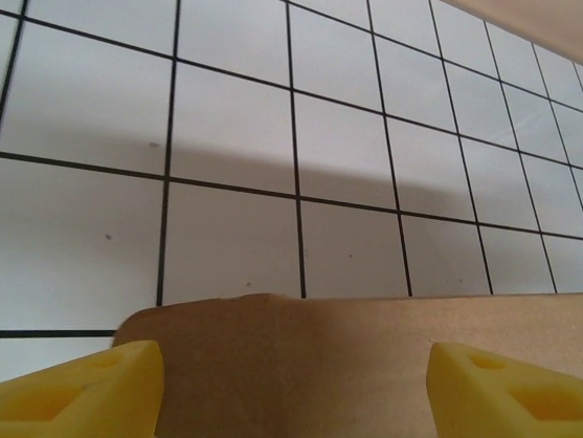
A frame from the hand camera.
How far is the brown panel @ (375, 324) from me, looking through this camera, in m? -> Estimated at 0.127 m.
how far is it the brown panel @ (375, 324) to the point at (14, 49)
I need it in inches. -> About 10.9 in.
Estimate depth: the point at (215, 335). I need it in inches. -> It's about 4.2 in away.
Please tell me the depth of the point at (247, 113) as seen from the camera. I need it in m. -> It's 0.323 m away.
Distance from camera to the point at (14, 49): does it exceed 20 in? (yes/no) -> No
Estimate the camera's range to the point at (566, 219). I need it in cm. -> Its depth is about 48.2 cm.
